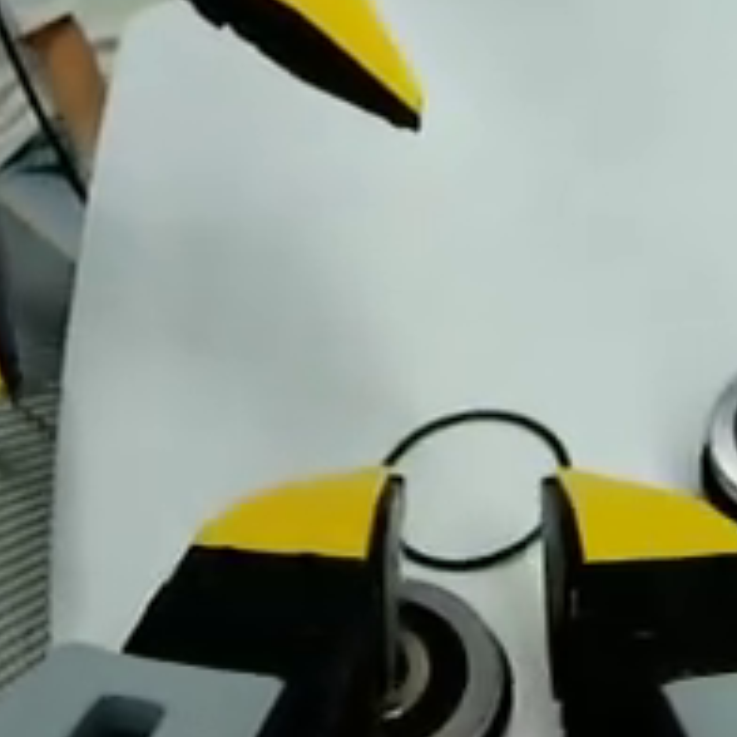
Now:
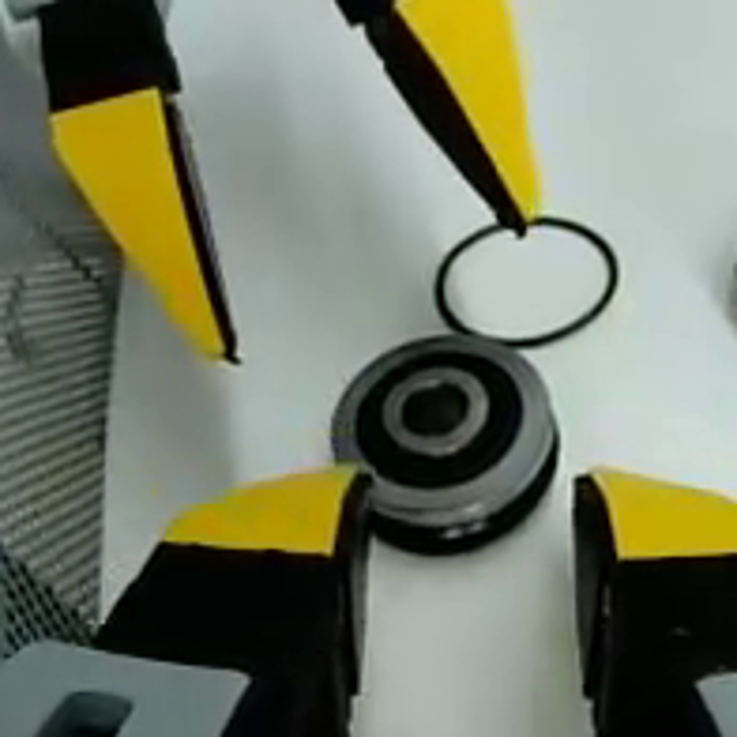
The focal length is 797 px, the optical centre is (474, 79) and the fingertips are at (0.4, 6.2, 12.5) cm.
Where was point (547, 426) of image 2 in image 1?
[494, 667]
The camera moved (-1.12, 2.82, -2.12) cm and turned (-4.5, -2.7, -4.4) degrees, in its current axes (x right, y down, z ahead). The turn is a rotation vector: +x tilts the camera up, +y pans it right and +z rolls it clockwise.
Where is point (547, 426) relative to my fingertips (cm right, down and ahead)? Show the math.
Same point in image 1: (494, 667)
Lens distortion: too large to triangulate
Depth ≈ 13.3 cm
Right of the camera ≈ 1.3 cm
Down from the camera ≈ 6.2 cm
From the fingertips = (right, down, depth) - fingertips = (1.3, 6.2, 13.3) - (0.4, 6.2, 12.5) = (0.9, 0.0, 0.8) cm
If I closed now, would that point be between the fingertips? maybe
